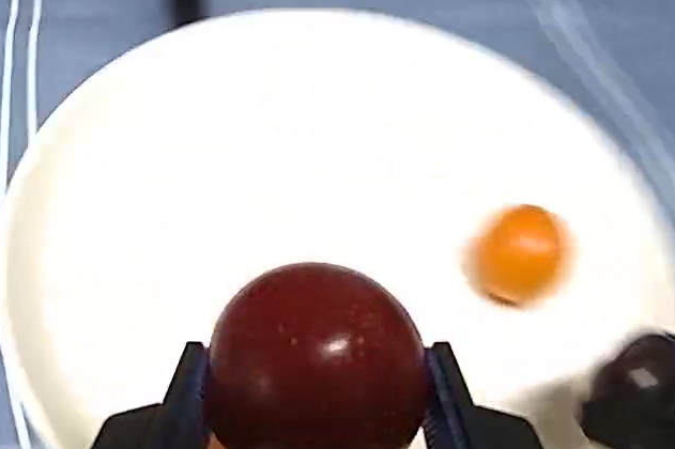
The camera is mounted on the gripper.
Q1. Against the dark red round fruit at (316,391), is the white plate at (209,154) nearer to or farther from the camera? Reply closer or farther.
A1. Farther

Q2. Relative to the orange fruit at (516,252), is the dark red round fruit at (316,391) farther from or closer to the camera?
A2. Closer

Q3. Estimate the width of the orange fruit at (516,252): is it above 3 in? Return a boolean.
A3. False

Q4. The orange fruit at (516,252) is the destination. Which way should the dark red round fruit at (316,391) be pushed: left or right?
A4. Right

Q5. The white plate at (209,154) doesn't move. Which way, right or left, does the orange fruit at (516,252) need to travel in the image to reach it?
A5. Left

